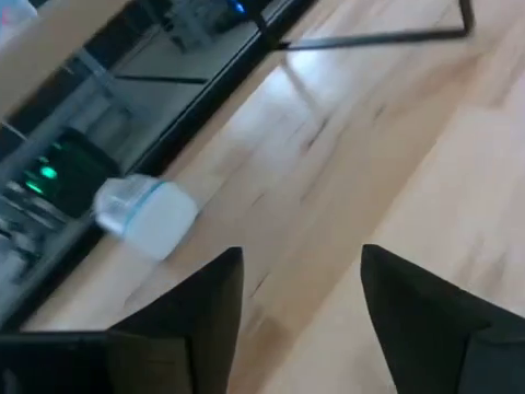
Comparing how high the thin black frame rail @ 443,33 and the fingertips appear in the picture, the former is higher.
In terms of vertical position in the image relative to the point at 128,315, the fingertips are further up.
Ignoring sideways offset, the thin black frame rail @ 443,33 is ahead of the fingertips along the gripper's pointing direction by 171 mm.
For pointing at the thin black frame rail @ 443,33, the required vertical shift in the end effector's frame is up.
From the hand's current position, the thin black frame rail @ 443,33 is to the right.
